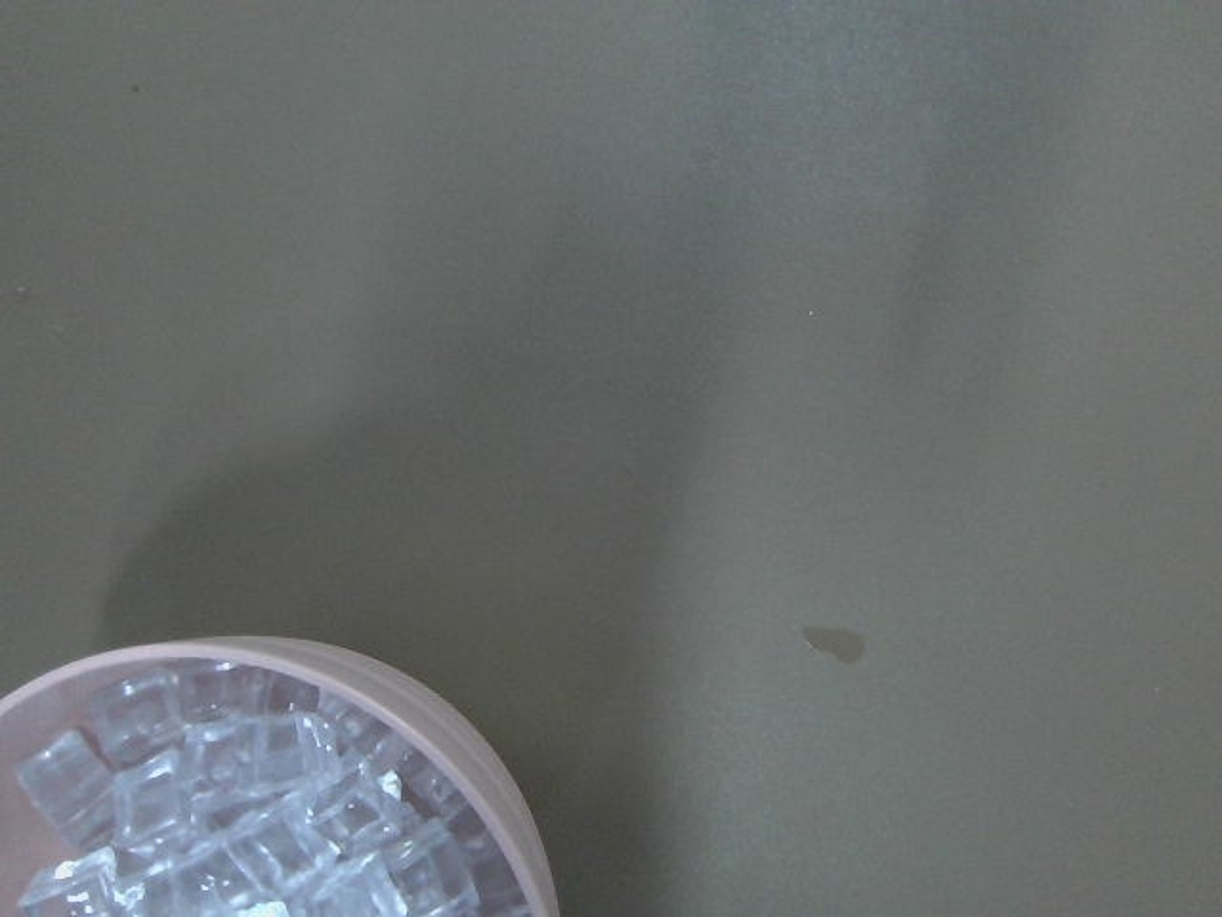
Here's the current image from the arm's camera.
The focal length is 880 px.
Prompt: Width of the ice seen at x=65, y=778 please. (in cm) Digits only.
Response: 3.4

